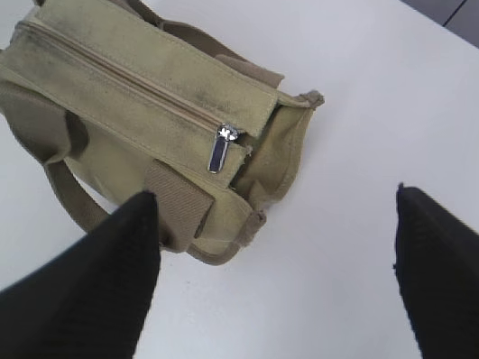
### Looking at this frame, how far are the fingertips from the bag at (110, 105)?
0.234 m

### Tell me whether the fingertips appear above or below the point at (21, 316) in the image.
above

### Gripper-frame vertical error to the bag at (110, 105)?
down: 0.039 m

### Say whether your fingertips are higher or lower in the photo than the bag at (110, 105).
lower

